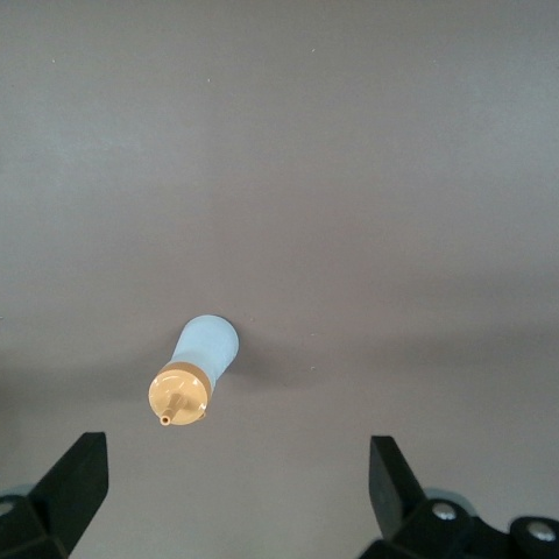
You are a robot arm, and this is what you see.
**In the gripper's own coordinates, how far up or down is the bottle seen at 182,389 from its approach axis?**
It's 6.1 centimetres down in the gripper's frame.

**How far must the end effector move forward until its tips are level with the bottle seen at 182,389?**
Something like 22.4 centimetres.

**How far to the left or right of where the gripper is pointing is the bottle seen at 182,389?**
6.5 centimetres left, approximately.

